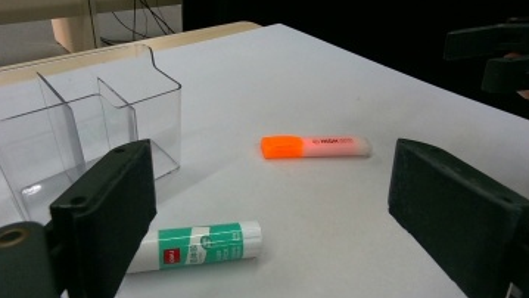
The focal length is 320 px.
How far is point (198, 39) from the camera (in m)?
0.628
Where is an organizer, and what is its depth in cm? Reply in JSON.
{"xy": [62, 108], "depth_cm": 19.0}
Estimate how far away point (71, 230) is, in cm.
6.3
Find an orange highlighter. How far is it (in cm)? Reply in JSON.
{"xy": [280, 146], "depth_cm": 32.8}
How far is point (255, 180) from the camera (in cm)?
30.3
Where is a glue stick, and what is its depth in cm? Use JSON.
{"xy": [177, 248], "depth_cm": 21.0}
